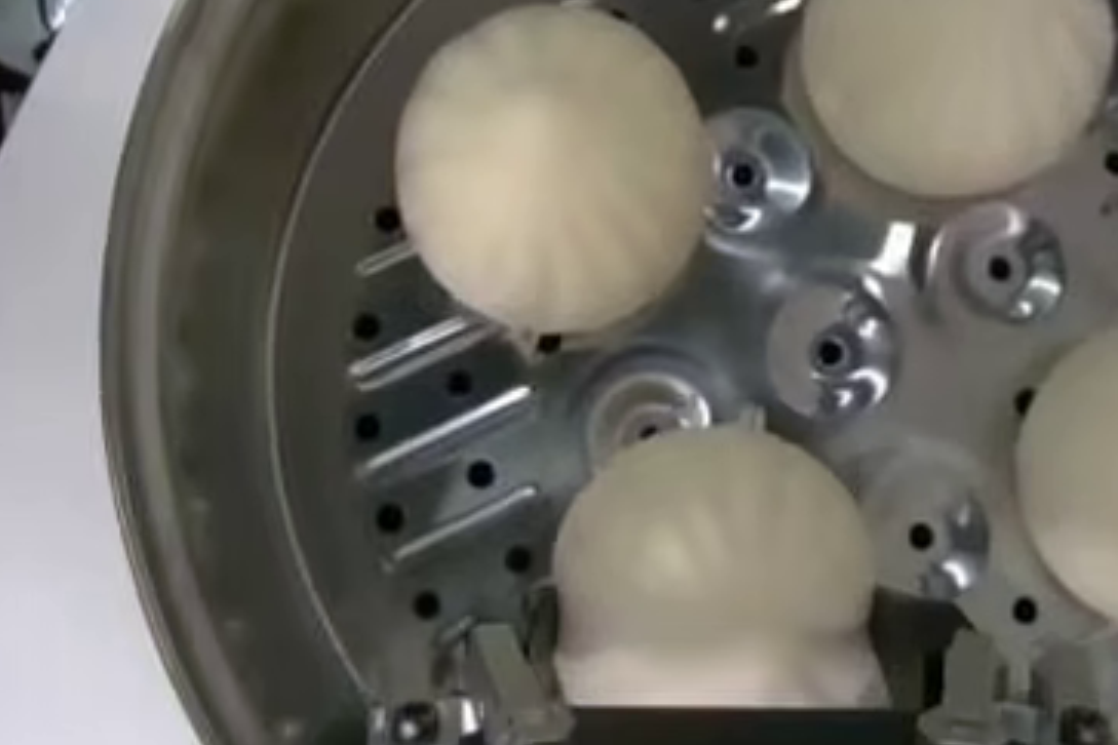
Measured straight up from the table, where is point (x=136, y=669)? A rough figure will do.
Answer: Roughly 0.00 meters
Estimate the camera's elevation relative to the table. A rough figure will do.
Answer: Roughly 0.40 meters
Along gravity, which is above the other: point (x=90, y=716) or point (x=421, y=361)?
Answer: Point (x=421, y=361)
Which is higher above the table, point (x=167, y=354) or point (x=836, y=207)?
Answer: Point (x=167, y=354)
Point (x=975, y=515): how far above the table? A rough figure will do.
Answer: Roughly 0.14 meters
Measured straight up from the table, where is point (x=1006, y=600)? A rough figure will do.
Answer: Roughly 0.14 meters
